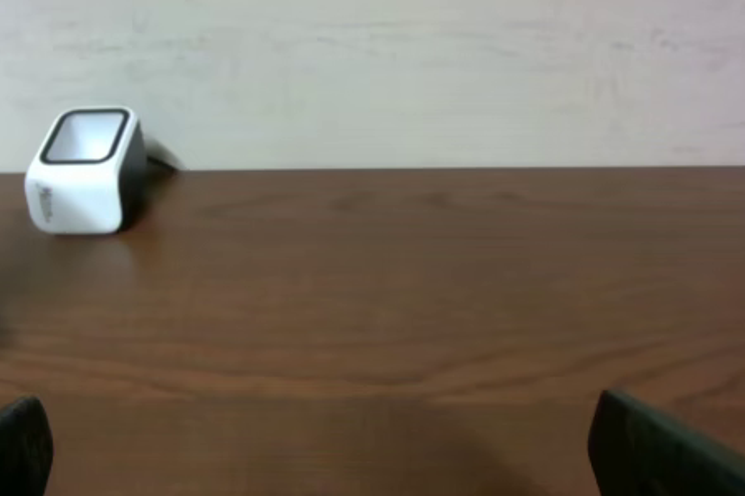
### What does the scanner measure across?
103 millimetres

